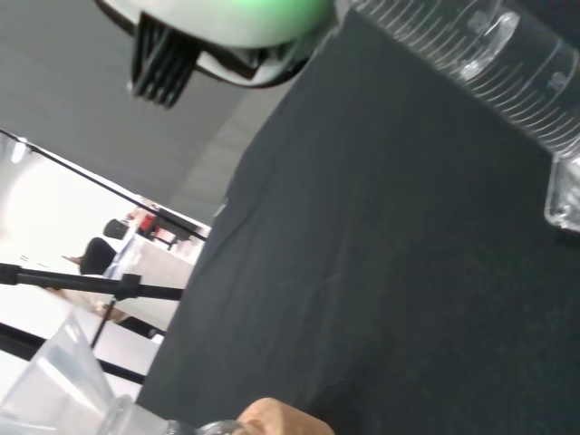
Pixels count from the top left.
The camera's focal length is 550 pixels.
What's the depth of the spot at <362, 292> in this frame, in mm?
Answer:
295
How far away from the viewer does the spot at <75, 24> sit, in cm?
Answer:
119.1
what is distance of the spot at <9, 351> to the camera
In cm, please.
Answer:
90.1
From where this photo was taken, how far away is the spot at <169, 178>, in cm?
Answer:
157.2
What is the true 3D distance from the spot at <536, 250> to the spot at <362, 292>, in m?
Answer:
0.116
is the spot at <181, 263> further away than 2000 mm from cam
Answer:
yes
